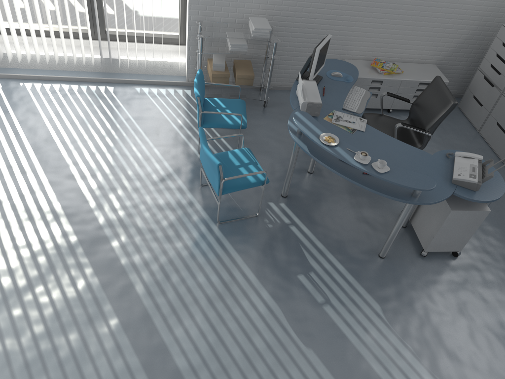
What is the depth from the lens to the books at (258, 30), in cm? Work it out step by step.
Opposite edges: (249, 27), (271, 30)
True span parallel to the image plane: about 24.5 cm
Apparent span = sqrt((271 - 249)^2 + (30 - 27)^2) = 22 px
Focal length: about 440 px
Depth = focal length * true span / apparent span = 440 * 24.5 / 22 = 490.0 cm
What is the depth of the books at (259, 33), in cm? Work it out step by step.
Opposite edges: (250, 32), (270, 34)
True span parallel to the image plane: about 21.7 cm
Apparent span = sqrt((270 - 250)^2 + (34 - 32)^2) = 20 px
Depth = focal length * true span / apparent span = 440 * 21.7 / 20 = 477.4 cm
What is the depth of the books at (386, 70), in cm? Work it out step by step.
Opposite edges: (378, 68), (402, 71)
True span parallel to the image plane: about 29.0 cm
Apparent span = sqrt((402 - 378)^2 + (71 - 68)^2) = 24 px
Depth = focal length * true span / apparent span = 440 * 29.0 / 24 = 531.7 cm
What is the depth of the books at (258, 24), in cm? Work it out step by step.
Opposite edges: (248, 25), (270, 26)
True span parallel to the image plane: about 23.4 cm
Apparent span = sqrt((270 - 248)^2 + (26 - 25)^2) = 22 px
Depth = focal length * true span / apparent span = 440 * 23.4 / 22 = 468.0 cm
